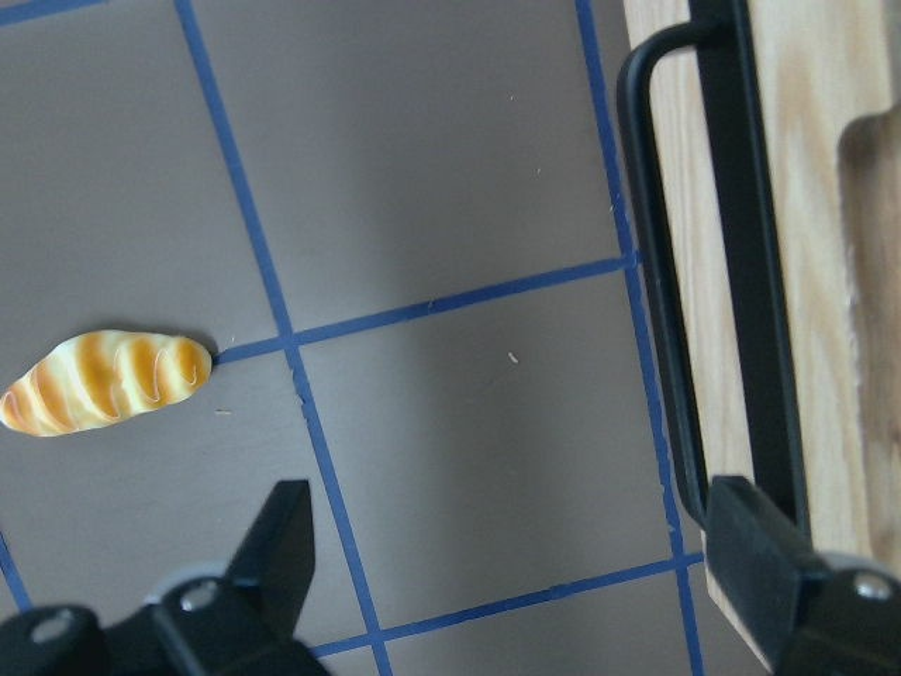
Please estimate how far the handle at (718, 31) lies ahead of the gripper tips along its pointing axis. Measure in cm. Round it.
The handle at (718, 31) lies ahead of the gripper tips, along the gripper axis, by 9 cm.
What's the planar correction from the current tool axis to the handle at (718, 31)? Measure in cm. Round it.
To line the gripper up with the handle at (718, 31) in its own frame, it should move 7 cm to the right and 12 cm up.
